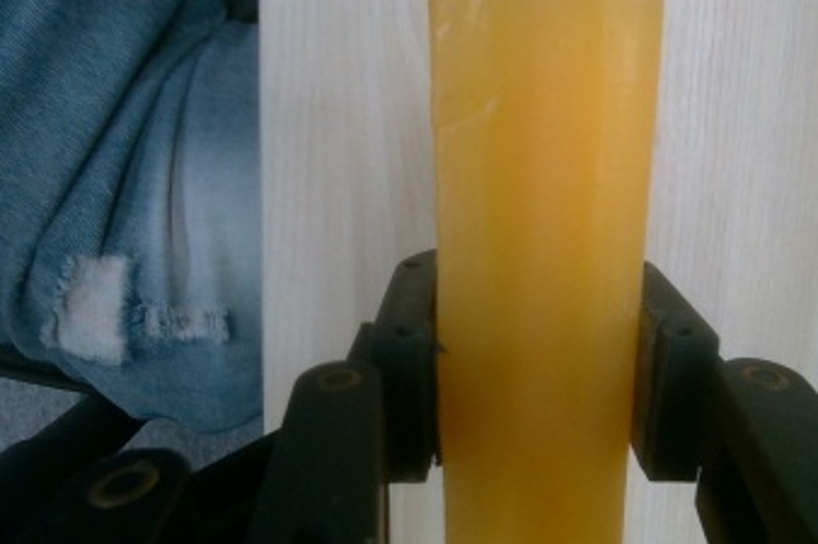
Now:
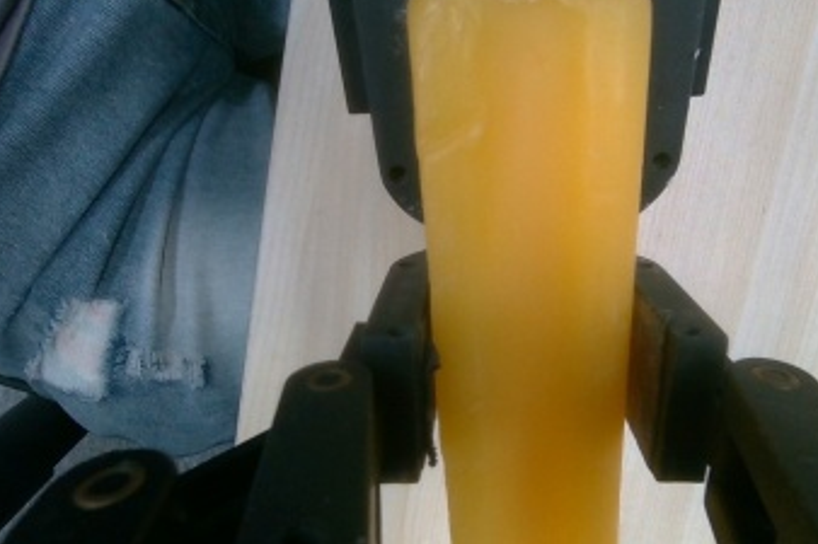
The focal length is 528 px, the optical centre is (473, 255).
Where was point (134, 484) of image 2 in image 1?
on the gripper
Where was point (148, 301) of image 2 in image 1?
[159, 252]
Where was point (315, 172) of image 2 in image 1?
[309, 57]
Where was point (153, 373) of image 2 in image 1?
[174, 331]
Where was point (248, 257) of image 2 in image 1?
[259, 194]
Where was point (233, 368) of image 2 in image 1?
[258, 318]
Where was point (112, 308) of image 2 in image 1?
[122, 263]
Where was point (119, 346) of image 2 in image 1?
[135, 304]
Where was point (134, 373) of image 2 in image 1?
[154, 333]
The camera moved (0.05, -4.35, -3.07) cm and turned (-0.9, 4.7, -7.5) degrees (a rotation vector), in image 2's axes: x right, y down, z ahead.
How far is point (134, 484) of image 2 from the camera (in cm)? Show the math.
In image 1: it moves with the camera, so can't triangulate
Estimated depth ≈ 5.2 cm
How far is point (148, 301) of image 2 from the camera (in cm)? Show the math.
In image 1: (159, 252)
Lens distortion: small
With the camera's turn undone = (159, 252) rotated by (0.9, -4.7, 7.5) degrees = (101, 197)
Disparity in y = 197 - 301 = -104 px
Pixels from centre = 197 - 255 = -58 px
Depth = (focal length × move down - pixels from centre × move ahead) / disparity = (528 × (-4.35) - (-58) × (-3.07)) / (-104) = (-2296.8 - 178.06) / (-104) = -2474.86 / (-104) = 23.8 cm
